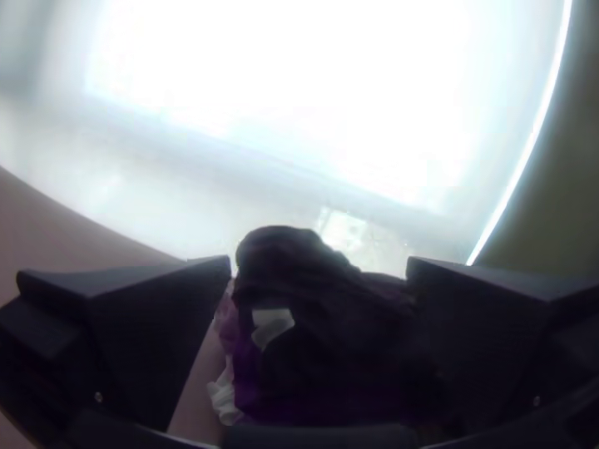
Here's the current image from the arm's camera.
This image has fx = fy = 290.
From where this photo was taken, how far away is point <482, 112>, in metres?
The depth is 0.523m.

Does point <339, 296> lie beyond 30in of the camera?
no

